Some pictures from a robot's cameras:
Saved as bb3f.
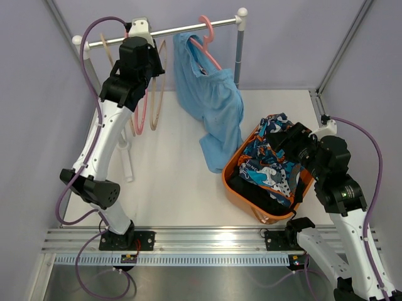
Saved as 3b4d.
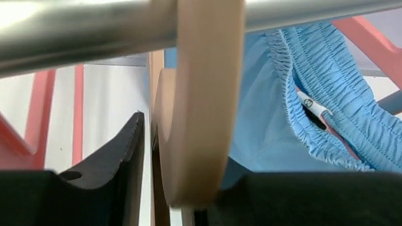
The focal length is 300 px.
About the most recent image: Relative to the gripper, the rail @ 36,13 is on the left.
